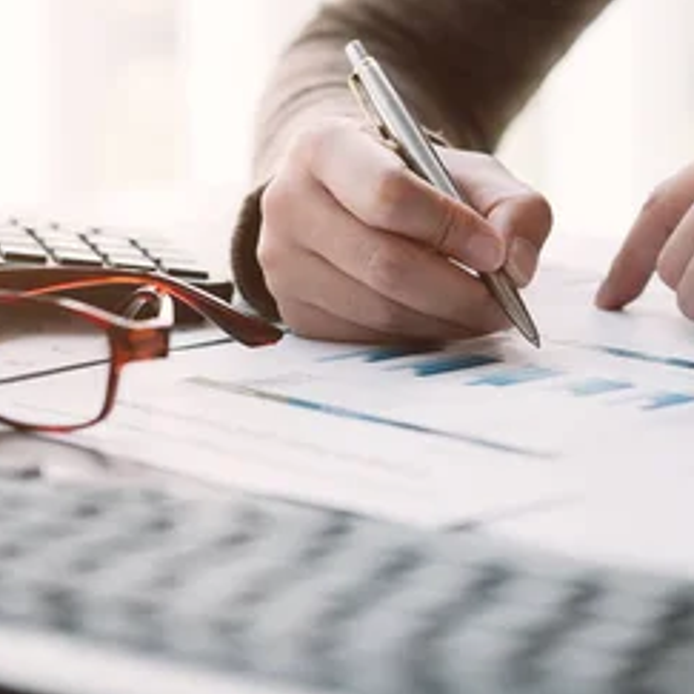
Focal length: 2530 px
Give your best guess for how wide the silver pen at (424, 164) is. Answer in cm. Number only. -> 1.1
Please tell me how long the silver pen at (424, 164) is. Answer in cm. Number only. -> 13.7
